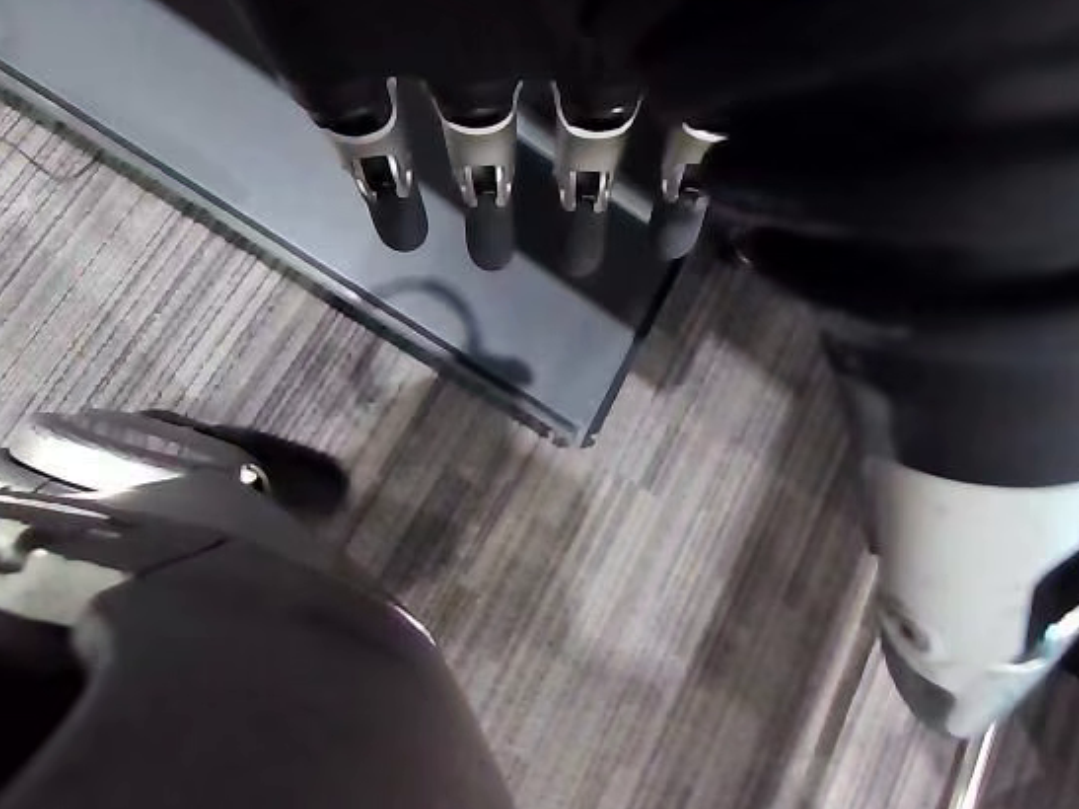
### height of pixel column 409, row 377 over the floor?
0.00 meters

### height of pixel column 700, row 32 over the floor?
0.55 meters

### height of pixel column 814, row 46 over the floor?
0.56 meters

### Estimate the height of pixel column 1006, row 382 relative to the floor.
0.55 meters

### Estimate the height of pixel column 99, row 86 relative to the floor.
0.14 meters

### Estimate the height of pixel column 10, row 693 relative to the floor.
0.45 meters

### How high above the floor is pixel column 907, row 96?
0.56 meters

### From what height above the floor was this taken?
0.60 meters

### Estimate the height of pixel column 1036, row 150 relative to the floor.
0.56 meters

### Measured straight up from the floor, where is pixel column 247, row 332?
0.00 meters

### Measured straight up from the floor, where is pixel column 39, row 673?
0.45 meters

